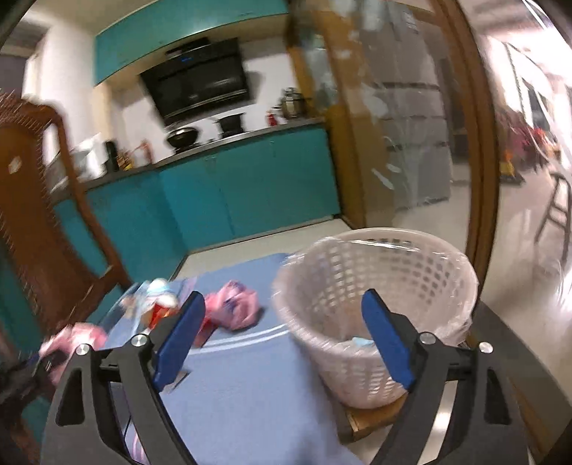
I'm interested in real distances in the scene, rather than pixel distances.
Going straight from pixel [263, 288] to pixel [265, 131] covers 1.34 m.
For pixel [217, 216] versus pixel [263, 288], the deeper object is pixel [217, 216].
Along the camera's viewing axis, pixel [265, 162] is 1.56 m out.
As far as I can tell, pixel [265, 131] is 1.47 m from the camera.
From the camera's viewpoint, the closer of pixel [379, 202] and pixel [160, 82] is pixel [379, 202].
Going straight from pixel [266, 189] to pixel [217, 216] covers 0.42 m.
